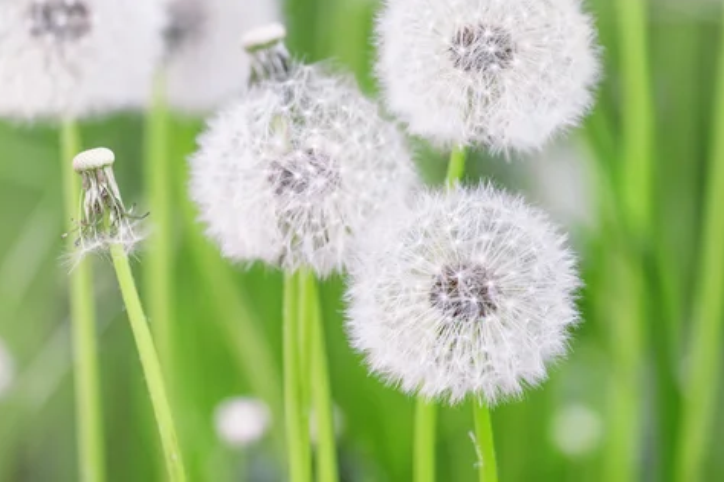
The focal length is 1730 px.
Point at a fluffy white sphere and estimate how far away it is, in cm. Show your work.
Pixel: (463, 298)
Endpoints: (347, 328), (573, 264)
Size in the image = √((573 − 347)² + (328 − 264)²) = 235 px
True size ≈ 4.4 cm
Distance from the camera = focal length × true size ÷ size in the image = 1730 × 4.4 ÷ 235 = 32.4 cm
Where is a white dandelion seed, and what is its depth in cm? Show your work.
Pixel: (298, 167)
Endpoints: (206, 228), (378, 115)
Size in the image = √((378 − 206)² + (228 − 115)²) = 206 px
True size ≈ 4.1 cm
Distance from the camera = focal length × true size ÷ size in the image = 1730 × 4.1 ÷ 206 = 34.4 cm
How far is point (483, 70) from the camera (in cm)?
33.1
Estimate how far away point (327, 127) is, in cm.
34.4
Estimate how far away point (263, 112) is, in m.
0.346
